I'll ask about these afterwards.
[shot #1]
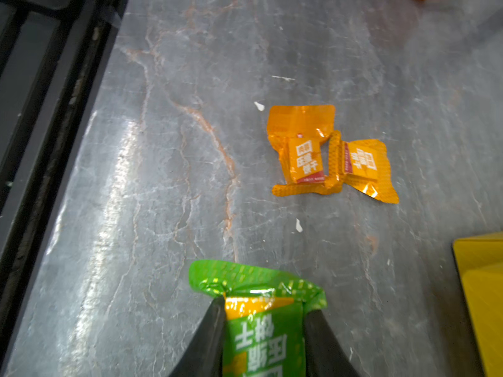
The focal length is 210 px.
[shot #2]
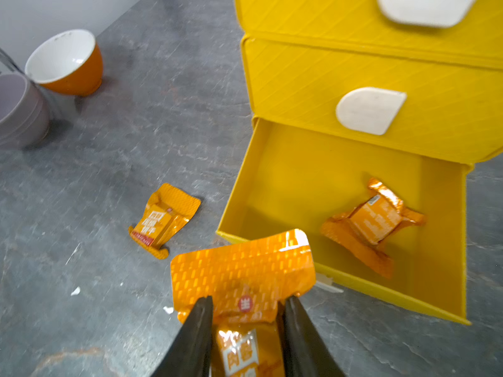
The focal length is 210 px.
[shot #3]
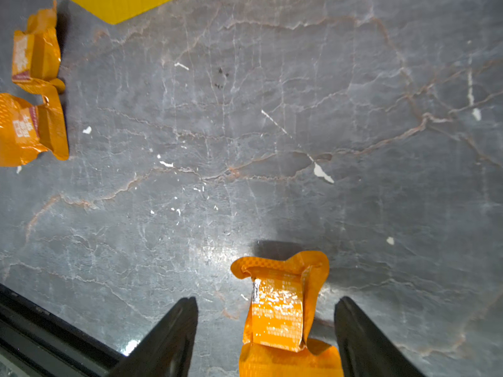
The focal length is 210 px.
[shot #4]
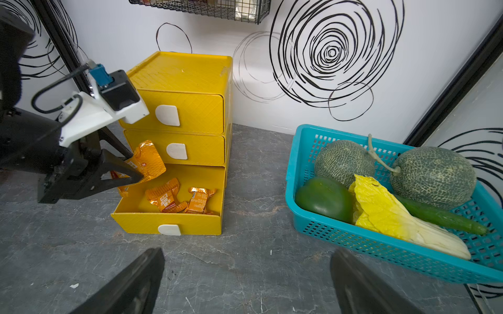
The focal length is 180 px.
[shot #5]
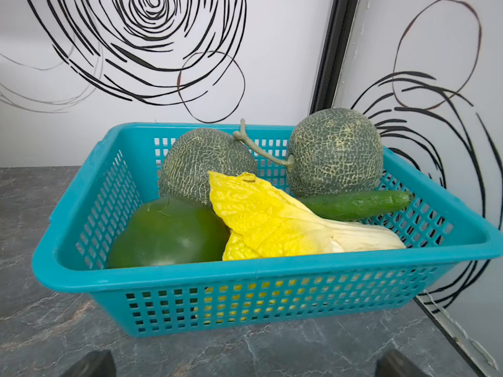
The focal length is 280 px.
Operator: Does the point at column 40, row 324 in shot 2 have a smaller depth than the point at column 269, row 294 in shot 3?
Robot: No.
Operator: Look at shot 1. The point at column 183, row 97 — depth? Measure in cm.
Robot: 19.6 cm.
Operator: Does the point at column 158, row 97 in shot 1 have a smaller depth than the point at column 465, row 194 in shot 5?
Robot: Yes.
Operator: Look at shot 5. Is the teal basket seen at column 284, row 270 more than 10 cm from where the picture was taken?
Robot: Yes.
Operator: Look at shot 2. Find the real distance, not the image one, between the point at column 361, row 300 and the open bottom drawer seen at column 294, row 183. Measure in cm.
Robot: 12.9 cm.
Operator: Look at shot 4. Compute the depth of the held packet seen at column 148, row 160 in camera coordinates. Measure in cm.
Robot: 28.9 cm.
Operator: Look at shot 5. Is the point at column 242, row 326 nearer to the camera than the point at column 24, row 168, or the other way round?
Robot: The point at column 242, row 326.
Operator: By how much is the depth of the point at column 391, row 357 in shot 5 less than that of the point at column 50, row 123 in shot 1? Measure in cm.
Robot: 8.2 cm.
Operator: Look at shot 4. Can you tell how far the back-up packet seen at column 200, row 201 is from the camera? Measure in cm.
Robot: 37.2 cm.
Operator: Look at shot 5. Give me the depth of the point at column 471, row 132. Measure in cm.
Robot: 30.5 cm.
